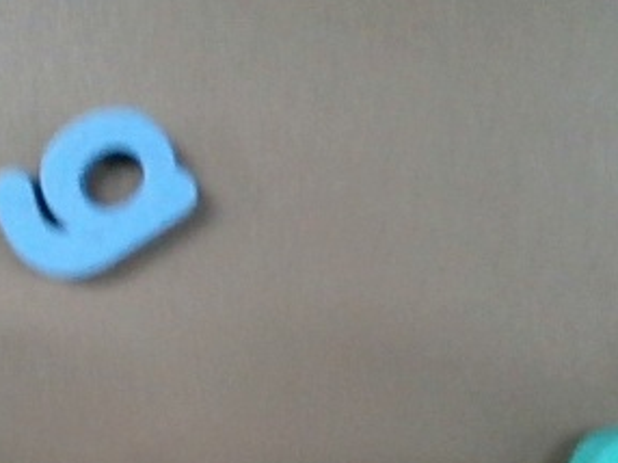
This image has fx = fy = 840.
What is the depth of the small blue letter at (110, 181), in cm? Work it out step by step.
Actual size ≈ 3.3 cm
Endpoints: (12, 248), (170, 142)
Apparent size = √((170 - 12)² + (248 - 142)²) = 190 px
Depth = focal length · actual size / apparent size = 840 · 3.3 / 190 = 14.6 cm
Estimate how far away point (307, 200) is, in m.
0.153
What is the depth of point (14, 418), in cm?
15.5
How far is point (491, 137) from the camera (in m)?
0.153
